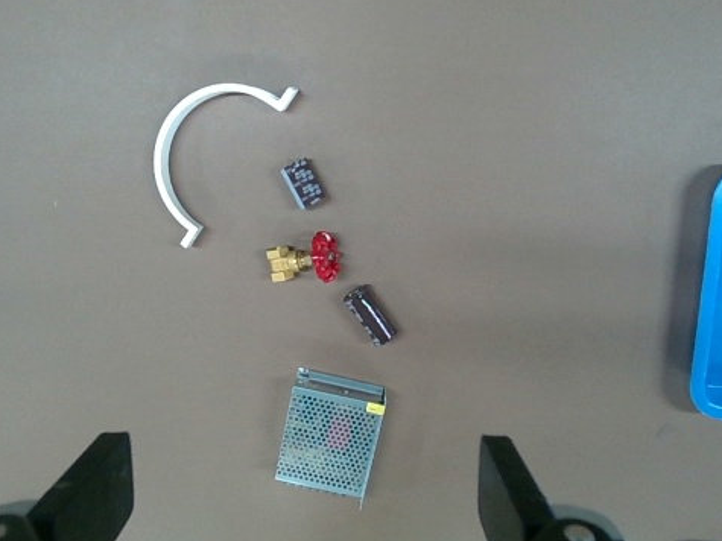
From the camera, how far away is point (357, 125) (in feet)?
1.978

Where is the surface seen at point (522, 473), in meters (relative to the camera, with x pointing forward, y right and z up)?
(0.132, 0.035, -0.044)

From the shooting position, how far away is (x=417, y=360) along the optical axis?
25.60 inches

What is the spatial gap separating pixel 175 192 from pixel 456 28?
33.7cm

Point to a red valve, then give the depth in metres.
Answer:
(309,259), 0.615 metres

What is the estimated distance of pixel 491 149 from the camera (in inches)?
23.83

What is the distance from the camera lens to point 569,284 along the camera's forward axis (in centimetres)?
63.1

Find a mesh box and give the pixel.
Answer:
(330, 435)

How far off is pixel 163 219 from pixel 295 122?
177 mm

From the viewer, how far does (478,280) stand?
2.074ft

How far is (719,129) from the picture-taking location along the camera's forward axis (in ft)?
1.960

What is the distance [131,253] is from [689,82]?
0.605 metres

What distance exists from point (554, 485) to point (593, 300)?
0.216 metres

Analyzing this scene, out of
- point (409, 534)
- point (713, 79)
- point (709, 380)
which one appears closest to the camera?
point (713, 79)

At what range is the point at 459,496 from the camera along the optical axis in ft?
2.230

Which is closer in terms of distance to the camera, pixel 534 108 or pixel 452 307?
pixel 534 108

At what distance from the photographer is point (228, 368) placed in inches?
25.85

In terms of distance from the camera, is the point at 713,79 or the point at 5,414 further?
the point at 5,414

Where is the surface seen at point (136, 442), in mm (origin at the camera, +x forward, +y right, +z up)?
(676, -259, -198)
